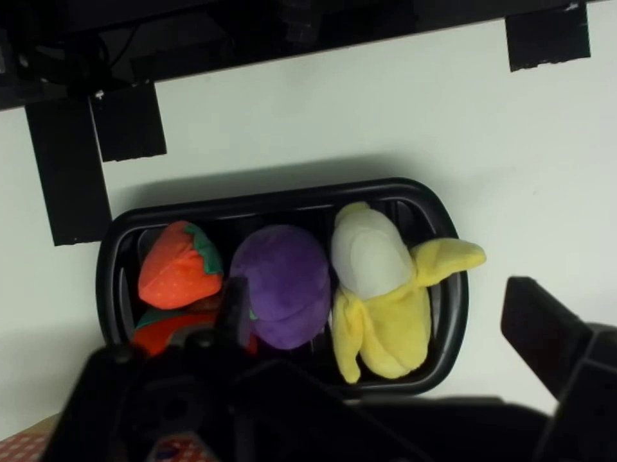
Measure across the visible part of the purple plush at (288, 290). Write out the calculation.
Actual size ~ 7.8 cm
Edge pixels: (261, 228), (310, 339)
Size in the image = sqrt((310 - 261)**2 + (339 - 228)**2) = 121 px
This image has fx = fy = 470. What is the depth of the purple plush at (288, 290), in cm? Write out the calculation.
Distance from the camera = focal length * actual size / size in the image = 470 * 7.8 / 121 = 30.3 cm
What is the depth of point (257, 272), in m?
0.28
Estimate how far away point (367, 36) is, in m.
0.32
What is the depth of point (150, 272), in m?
0.30
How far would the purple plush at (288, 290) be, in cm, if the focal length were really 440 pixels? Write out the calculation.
Distance from the camera = focal length * actual size / size in the image = 440 * 7.8 / 121 = 28.4 cm
